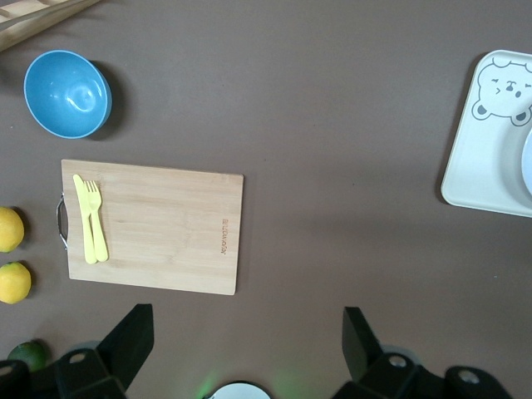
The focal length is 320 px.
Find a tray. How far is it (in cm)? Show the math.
Location: (483, 179)
Opposite edges: (486, 55), (486, 209)
Size in pixels = 209 − 55 = 154 px
Actual size ≈ 26.9 cm
Distance from the camera = focal length × actual size ÷ size in pixels = 320 × 26.9 ÷ 154 = 55.9 cm
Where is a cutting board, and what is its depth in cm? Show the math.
Location: (170, 220)
Opposite edges: (68, 220), (239, 235)
Size in pixels = √((239 − 68)² + (235 − 220)²) = 172 px
Actual size ≈ 32.4 cm
Distance from the camera = focal length × actual size ÷ size in pixels = 320 × 32.4 ÷ 172 = 60.3 cm
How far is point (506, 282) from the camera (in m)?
0.630
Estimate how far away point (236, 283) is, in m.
0.641
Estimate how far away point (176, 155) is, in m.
0.584
